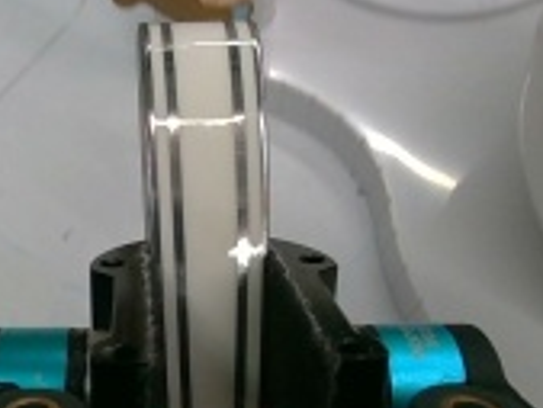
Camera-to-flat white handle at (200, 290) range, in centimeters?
Roughly 9.5 centimeters.
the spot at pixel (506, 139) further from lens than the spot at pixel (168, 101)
Yes.
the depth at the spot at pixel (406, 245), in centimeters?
Roughly 19.5 centimeters.
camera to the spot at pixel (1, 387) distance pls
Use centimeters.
Roughly 7.5 centimeters.
